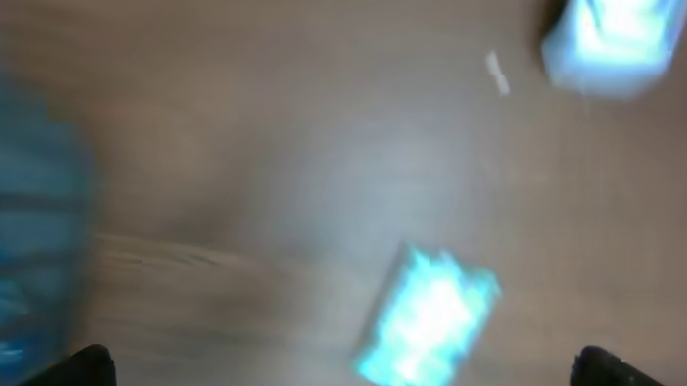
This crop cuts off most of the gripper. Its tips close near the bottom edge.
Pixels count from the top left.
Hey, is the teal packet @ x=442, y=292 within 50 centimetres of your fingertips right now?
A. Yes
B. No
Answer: A.
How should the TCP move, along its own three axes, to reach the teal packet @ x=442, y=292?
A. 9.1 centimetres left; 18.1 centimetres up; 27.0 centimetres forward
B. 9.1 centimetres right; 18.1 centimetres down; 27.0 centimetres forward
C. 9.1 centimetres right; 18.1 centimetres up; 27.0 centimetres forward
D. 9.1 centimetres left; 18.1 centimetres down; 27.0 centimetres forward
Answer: B.
